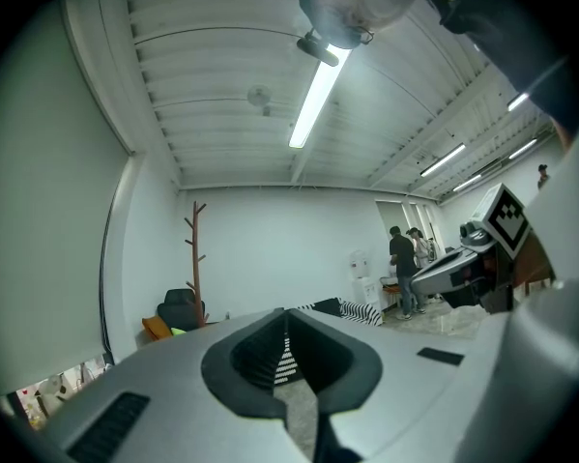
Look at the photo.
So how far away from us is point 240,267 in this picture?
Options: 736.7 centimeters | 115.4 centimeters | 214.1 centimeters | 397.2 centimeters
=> 214.1 centimeters
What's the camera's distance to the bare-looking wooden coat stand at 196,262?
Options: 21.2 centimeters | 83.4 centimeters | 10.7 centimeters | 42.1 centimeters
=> 83.4 centimeters
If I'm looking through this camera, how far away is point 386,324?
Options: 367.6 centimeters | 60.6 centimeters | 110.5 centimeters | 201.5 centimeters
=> 201.5 centimeters
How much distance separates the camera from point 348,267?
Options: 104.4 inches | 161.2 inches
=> 104.4 inches
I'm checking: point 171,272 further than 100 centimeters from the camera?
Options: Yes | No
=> Yes
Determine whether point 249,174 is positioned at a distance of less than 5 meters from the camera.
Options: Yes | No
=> Yes
